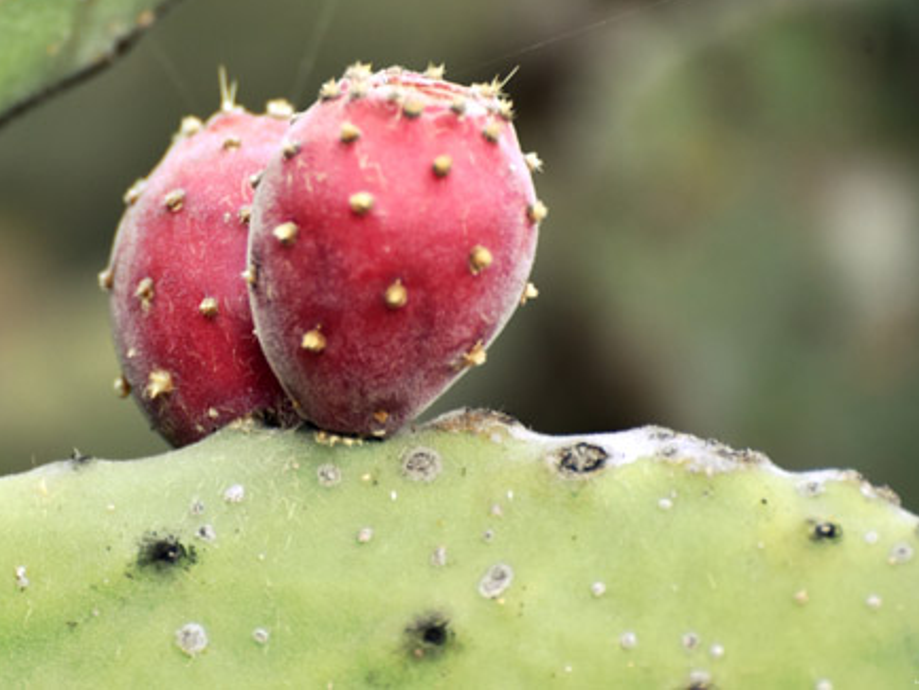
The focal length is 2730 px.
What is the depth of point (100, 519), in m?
0.495
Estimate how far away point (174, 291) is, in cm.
50.7
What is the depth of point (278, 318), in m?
0.482
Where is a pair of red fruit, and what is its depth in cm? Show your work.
Location: (322, 257)
Edges: (119, 354), (530, 155)
Apparent span = √((530 - 119)² + (354 - 155)²) = 457 px
Real span ≈ 8.0 cm
Distance = focal length × real span / apparent span = 2730 × 8.0 / 457 = 47.8 cm
